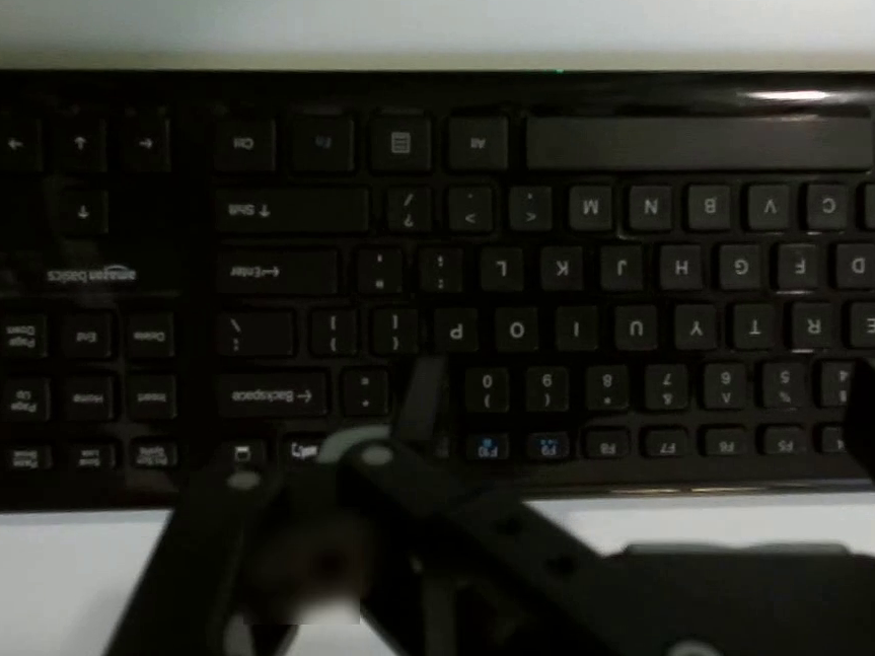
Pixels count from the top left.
> Does dragging the keyboard at pixel (170, 253) rightward take it away from the middle of the image?
A: yes
B: no
B: no
> With col = 1 - int(2 * x / width), which index would the keyboard at pixel (170, 253) get, column 1 or column 0?
A: column 1
B: column 0
A: column 1
